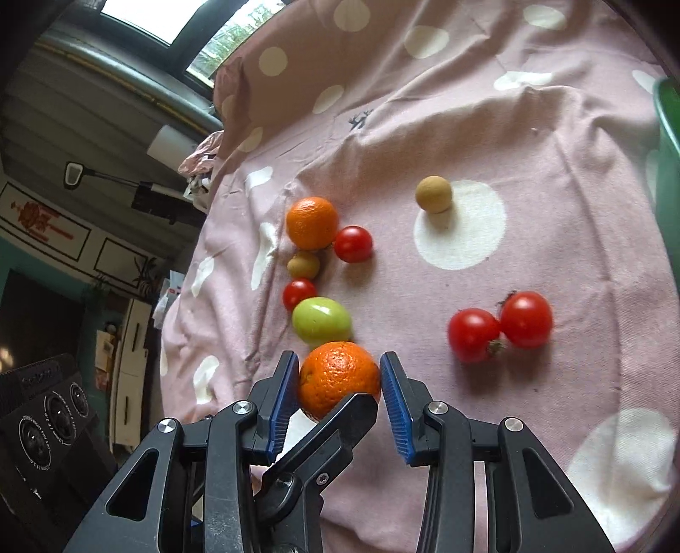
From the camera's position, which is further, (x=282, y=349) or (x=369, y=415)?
(x=282, y=349)

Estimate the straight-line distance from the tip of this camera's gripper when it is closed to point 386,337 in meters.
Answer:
0.05

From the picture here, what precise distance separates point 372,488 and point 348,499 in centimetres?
1.6

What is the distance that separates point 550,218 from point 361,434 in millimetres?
151

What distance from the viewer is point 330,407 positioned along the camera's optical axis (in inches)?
4.03

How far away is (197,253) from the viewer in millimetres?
442

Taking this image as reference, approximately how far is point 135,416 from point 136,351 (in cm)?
51.5

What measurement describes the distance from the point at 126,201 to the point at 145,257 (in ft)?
2.21

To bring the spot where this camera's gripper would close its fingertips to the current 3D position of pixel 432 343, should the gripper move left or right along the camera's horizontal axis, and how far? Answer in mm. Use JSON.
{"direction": "right", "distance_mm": 54}

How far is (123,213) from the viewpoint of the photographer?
4.709 ft

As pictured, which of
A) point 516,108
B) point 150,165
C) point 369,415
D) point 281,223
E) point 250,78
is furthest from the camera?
point 150,165

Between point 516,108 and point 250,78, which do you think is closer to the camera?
point 516,108

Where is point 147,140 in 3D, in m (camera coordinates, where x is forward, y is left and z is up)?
(0.874, 0.951, 0.750)

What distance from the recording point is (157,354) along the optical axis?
167.4 cm

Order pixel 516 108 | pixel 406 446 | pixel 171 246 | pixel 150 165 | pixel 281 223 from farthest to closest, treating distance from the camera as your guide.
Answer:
pixel 171 246
pixel 150 165
pixel 281 223
pixel 516 108
pixel 406 446

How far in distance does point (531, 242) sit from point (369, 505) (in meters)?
0.18

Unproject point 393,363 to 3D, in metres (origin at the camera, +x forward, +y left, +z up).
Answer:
(0.105, -0.023, -0.030)

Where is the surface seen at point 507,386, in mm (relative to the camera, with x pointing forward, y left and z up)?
(108, -86, -48)

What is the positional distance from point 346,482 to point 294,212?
0.672ft

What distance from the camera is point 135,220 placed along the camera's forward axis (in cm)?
153.3

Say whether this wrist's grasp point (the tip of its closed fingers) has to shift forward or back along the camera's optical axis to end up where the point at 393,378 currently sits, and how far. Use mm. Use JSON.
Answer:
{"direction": "back", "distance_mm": 32}

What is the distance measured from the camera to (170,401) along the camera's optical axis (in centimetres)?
33.4

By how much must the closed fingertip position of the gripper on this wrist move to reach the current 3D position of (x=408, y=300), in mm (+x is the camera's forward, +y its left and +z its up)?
(37, -44, 31)

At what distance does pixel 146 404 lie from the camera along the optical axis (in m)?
1.50

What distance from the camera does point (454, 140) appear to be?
162 mm

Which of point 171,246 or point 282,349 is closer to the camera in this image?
point 282,349

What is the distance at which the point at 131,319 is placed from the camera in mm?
1562
